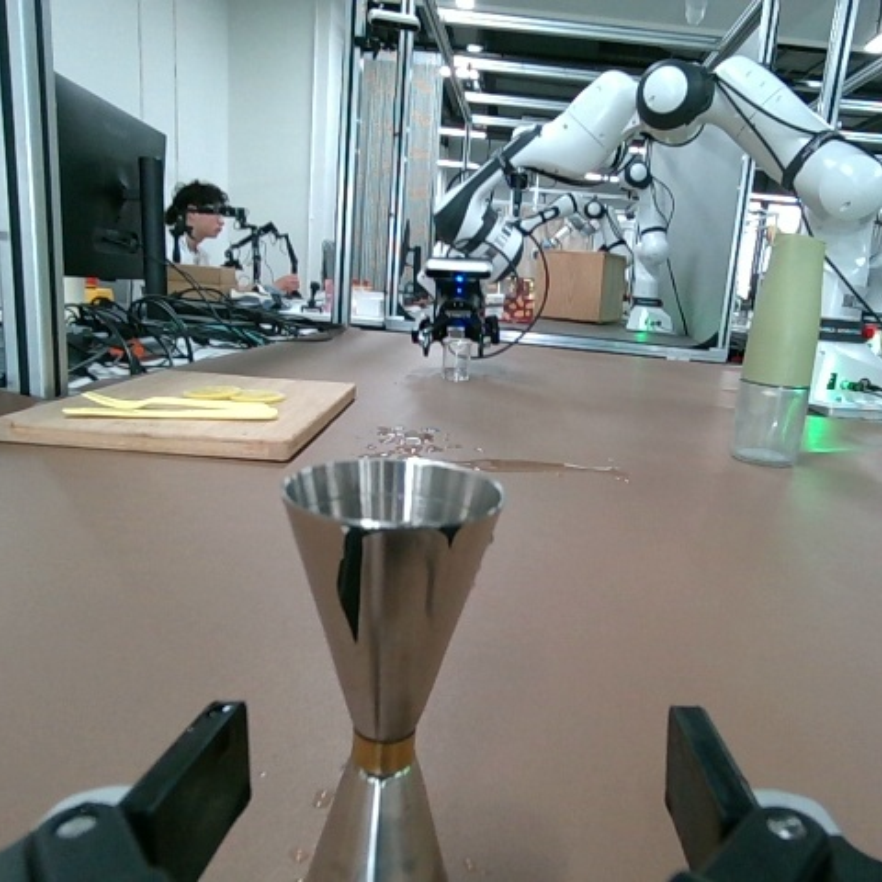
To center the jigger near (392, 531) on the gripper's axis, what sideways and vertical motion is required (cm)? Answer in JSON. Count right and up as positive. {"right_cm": -1.1, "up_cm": 4.9}
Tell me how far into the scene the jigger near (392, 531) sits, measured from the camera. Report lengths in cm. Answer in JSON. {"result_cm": 13.5}
